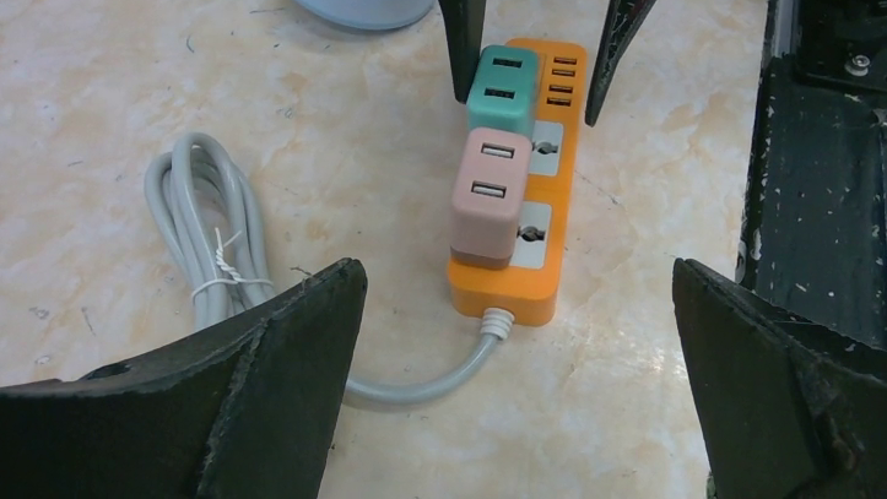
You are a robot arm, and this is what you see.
### With respect to the gripper's fingertips, which is closer: the pink USB plug seen at <495, 161> or the teal USB plug seen at <502, 95>?
The pink USB plug.

### From what you can see on screen, is the teal USB plug seen at <502, 95> up or down from the orange power strip?
Up.

